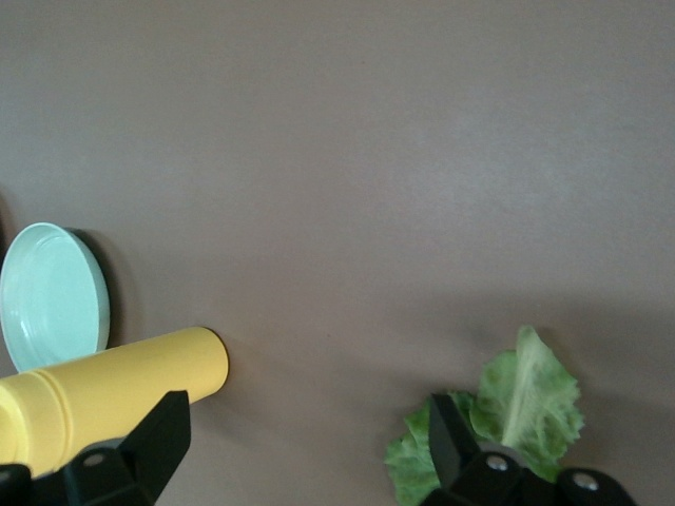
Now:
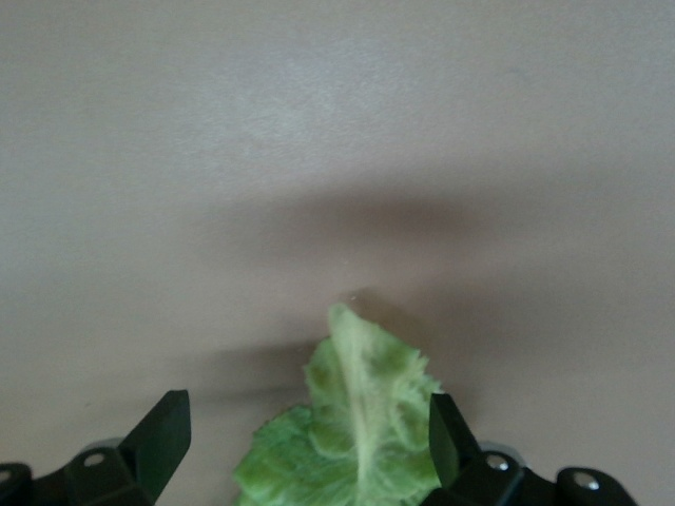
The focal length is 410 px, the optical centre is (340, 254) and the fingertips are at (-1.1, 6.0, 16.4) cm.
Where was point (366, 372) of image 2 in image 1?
[532, 379]
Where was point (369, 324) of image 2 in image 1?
[546, 347]
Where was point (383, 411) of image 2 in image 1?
[533, 415]
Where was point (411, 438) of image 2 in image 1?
[547, 446]
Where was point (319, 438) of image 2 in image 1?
[475, 419]
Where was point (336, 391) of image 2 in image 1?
[502, 388]
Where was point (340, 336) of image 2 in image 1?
[523, 347]
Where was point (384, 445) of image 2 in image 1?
[524, 442]
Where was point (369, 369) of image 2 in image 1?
[535, 378]
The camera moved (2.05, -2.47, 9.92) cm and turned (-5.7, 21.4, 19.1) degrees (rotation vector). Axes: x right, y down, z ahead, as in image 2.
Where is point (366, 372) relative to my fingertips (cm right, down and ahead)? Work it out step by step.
Same point in image 1: (532, 379)
Lens distortion: small
Without the rotation = (532, 379) rotated by (5.7, -21.4, -19.1) degrees = (387, 288)
Shift in y = 288 - 372 = -84 px
Pixels from centre = 288 - 254 = 34 px
Depth = (focal length * move down - pixels from centre * move ahead) / shift = (410 * (-2.47) - 34 * 9.92) / (-84) = (-1012.7 - 337.28) / (-84) = -1349.98 / (-84) = 16.1 cm
Right of the camera = (x - centre x) * depth / focal length = (366 - 340) * 16.1 / 410 = 1.0 cm
Down from the camera = (y - centre y) * depth / focal length = (372 - 254) * 16.1 / 410 = 4.6 cm
Offset = (right, down, depth) - fingertips = (1.0, 4.6, 16.1) - (-1.1, 6.0, 16.4) = (2.1, -1.4, -0.3) cm
Is that point where the fingertips would close? maybe
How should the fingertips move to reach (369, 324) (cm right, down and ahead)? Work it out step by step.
Same point in image 1: (546, 347)
Lens distortion: small
Without the rotation = (546, 347) rotated by (5.7, -21.4, -19.1) degrees = (389, 257)
Shift in y = 257 - 324 = -67 px
Pixels from centre = 257 - 254 = 3 px
Depth = (focal length * move down - pixels from centre * move ahead) / shift = (410 * (-2.47) - 3 * 9.92) / (-67) = (-1012.7 - 29.76) / (-67) = -1042.46 / (-67) = 15.6 cm
Right of the camera = (x - centre x) * depth / focal length = (369 - 340) * 15.6 / 410 = 1.1 cm
Down from the camera = (y - centre y) * depth / focal length = (324 - 254) * 15.6 / 410 = 2.7 cm
Offset = (right, down, depth) - fingertips = (1.1, 2.7, 15.6) - (-1.1, 6.0, 16.4) = (2.2, -3.3, -0.8) cm
Is that point where the fingertips would close? no
